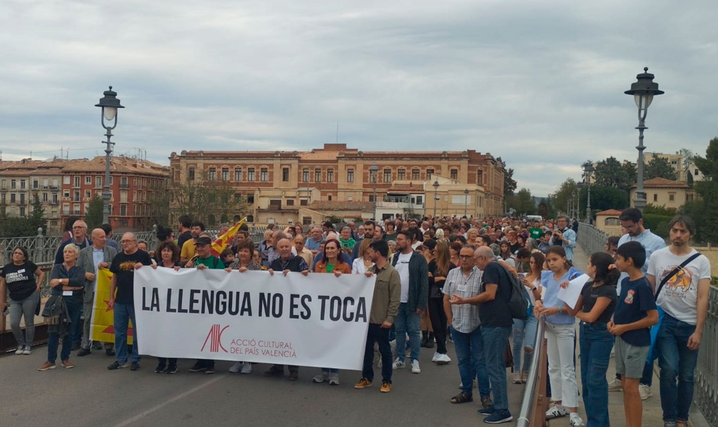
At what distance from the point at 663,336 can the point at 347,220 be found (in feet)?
198

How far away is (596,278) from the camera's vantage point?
6781 mm

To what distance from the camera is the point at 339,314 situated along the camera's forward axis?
29.8ft

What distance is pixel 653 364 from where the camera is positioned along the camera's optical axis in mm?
9945

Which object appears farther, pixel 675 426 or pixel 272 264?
pixel 272 264

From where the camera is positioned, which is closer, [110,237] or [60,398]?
[60,398]

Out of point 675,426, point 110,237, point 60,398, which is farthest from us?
point 110,237

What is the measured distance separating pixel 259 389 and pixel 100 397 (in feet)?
6.22

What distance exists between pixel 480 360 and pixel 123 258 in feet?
17.5

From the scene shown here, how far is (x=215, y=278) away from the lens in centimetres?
957

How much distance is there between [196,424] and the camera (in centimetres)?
726

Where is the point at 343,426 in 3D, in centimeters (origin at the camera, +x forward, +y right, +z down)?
(727, -16, 224)

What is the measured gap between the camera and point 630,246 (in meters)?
6.43

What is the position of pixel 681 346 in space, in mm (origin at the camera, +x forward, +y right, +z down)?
(6809, 3174, 1306)

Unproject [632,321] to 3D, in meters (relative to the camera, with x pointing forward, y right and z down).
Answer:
(6.41, 2.53, 1.00)

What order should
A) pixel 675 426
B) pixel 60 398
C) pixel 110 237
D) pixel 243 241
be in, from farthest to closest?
pixel 110 237 → pixel 243 241 → pixel 60 398 → pixel 675 426

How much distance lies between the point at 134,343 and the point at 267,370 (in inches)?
76.5

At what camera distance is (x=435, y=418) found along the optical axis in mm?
7719

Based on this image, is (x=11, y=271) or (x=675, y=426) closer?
(x=675, y=426)

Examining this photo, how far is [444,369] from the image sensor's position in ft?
33.9

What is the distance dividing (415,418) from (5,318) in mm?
7203

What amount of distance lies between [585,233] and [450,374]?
86.4ft

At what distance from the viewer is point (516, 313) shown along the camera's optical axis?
296 inches
